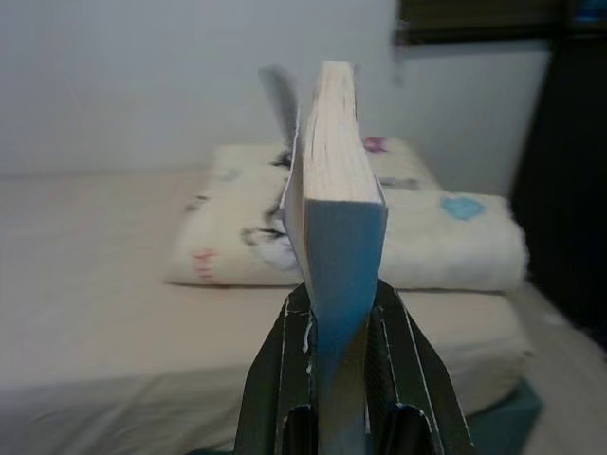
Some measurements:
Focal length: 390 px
[request] How far back from the spot at pixel (x=334, y=255) is the spot at pixel (x=398, y=275) along the optical axis?
[reply] 55.7 centimeters farther.
[request] How far back from the spot at pixel (x=414, y=377) is the spot at pixel (x=415, y=186) along the optical axis?
[reply] 79.8 centimeters farther.
[request] How far back from the spot at pixel (x=181, y=252) is the spot at pixel (x=76, y=218) along the optical axis?
[reply] 22.3 centimeters farther.
[request] Estimate how far from the lens the spot at pixel (x=435, y=273) is.
[reply] I'd say 62.6 centimeters.
[request] Between the spot at pixel (x=181, y=252) and the spot at pixel (x=435, y=273), how far is it?
[reply] Around 43.8 centimeters.
